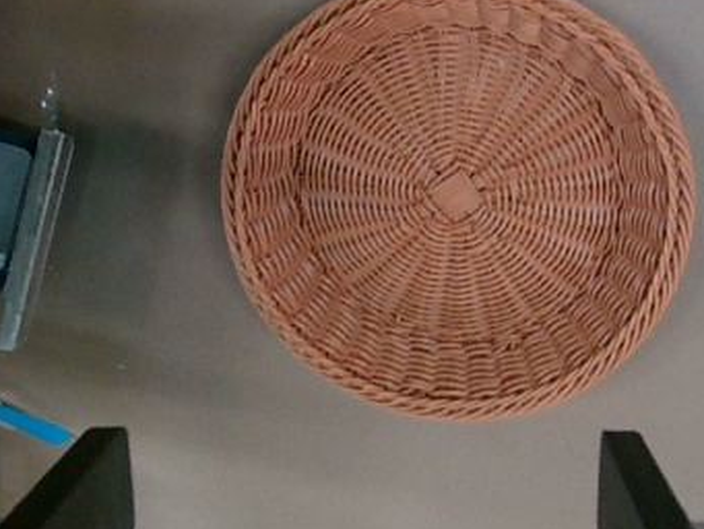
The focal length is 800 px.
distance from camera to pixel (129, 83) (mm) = 564
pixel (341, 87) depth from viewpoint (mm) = 517
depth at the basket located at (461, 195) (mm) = 528
